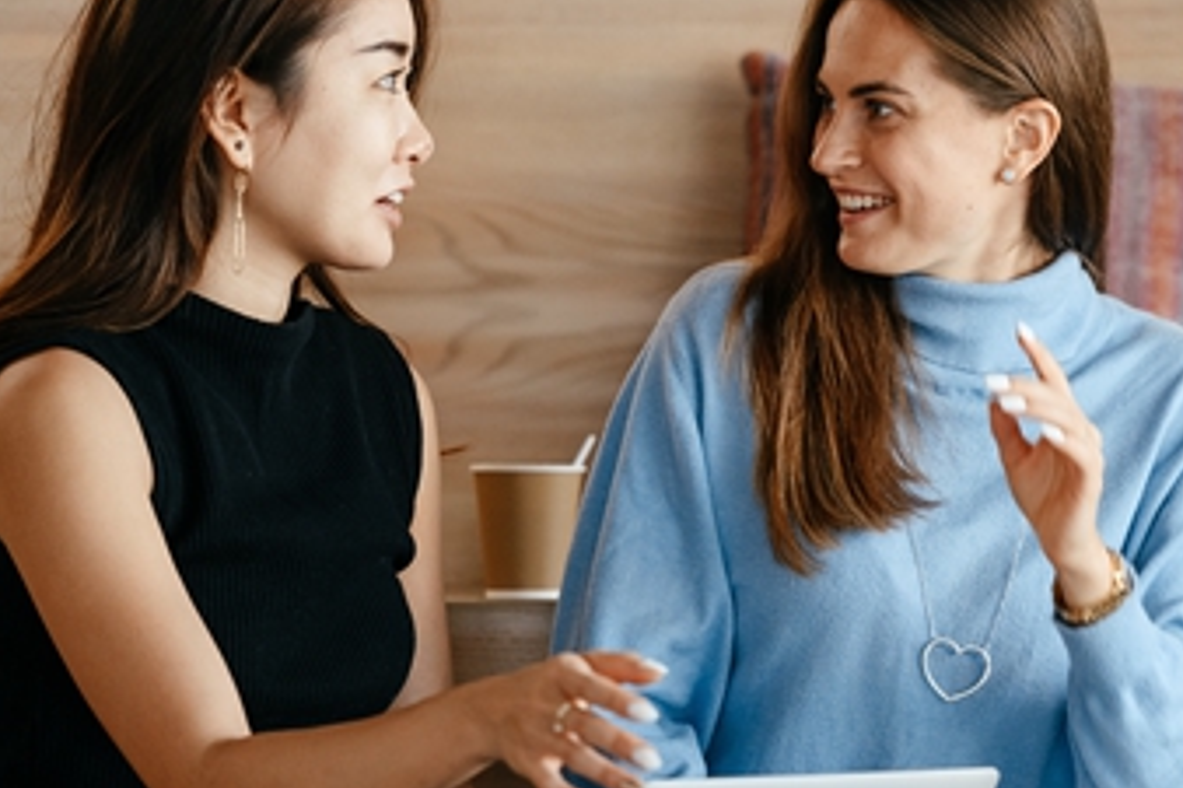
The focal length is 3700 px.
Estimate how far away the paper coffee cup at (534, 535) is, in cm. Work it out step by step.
Opposite edges: (525, 465), (526, 592)
True size ≈ 8.6 cm
Size in pixels = √((526 - 525)² + (592 - 465)²) = 127 px
Distance = focal length · true size / size in pixels = 3700 · 8.6 / 127 = 250.6 cm
